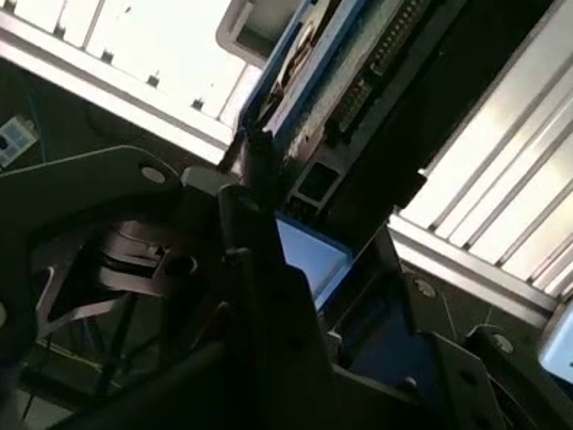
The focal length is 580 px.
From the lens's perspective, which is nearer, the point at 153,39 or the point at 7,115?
the point at 153,39

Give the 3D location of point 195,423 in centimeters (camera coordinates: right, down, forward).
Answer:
(-1.1, 2.6, 7.1)

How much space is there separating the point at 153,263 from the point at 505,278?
0.514 m

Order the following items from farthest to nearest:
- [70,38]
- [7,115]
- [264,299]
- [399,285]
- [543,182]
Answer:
[7,115], [543,182], [70,38], [399,285], [264,299]

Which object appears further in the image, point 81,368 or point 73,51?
point 81,368

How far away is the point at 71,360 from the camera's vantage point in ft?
5.038

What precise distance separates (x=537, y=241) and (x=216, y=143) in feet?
1.015

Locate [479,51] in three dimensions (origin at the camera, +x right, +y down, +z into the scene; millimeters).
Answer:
(33, -28, 101)

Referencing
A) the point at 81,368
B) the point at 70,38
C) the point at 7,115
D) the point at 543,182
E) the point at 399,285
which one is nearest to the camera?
the point at 399,285

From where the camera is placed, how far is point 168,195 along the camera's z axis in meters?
0.106

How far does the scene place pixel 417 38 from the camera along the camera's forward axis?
10.3 centimetres

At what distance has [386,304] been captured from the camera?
12.4 cm

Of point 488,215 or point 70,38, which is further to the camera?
point 488,215

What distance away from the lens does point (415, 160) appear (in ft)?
0.368

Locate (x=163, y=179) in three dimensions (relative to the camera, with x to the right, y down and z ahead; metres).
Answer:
(-0.023, -0.007, 0.108)

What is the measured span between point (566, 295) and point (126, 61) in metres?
0.465

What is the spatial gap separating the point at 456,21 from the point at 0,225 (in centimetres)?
8.0

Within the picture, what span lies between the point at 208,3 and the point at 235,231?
374 millimetres

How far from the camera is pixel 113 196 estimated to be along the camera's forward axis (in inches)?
3.79

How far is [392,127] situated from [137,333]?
1498 mm

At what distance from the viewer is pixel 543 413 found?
10.4 cm

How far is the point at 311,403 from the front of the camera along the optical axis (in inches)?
2.82

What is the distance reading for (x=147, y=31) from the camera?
1.462 feet
